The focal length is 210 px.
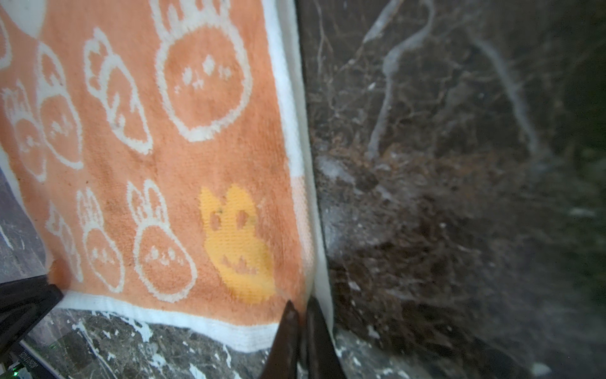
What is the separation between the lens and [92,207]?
0.451ft

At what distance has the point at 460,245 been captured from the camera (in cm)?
7.0

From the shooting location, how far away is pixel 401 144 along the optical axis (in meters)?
0.070

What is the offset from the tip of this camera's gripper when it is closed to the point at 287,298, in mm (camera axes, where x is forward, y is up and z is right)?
(0, 5, -5)

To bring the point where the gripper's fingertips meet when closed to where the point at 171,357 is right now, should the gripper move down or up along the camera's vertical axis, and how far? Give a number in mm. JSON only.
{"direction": "down", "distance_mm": 68}

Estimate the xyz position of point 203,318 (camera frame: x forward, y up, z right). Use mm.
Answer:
(120, -68, -56)

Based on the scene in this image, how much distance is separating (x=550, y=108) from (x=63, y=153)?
0.234 metres

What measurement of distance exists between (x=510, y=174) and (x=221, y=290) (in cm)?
12.4

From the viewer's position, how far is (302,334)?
7.5 cm

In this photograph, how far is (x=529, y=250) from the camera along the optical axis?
6.4 cm

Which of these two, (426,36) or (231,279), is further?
(231,279)

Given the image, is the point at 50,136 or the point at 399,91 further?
the point at 50,136

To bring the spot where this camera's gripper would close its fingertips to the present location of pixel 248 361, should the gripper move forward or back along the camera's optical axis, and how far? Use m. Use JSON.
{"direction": "forward", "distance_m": 0.031}

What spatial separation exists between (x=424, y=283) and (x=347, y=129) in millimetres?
59

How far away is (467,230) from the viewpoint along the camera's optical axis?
0.068m

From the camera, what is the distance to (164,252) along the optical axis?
120 millimetres

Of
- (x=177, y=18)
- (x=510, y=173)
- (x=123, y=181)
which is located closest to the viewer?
(x=510, y=173)

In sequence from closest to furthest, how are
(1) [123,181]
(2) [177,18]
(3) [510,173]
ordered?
(3) [510,173] < (2) [177,18] < (1) [123,181]

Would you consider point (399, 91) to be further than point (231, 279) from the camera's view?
No

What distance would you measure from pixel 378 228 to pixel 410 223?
0.011m

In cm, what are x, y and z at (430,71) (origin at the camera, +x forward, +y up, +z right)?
(6.3, 3.3, 3.9)

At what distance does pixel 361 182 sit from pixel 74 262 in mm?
223

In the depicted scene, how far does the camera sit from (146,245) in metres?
0.124

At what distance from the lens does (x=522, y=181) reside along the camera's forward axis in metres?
0.061

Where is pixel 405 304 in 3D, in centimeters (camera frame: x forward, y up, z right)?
(8.2, -4.1, 4.0)

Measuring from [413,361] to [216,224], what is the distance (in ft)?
0.328

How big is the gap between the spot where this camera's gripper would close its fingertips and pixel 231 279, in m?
0.036
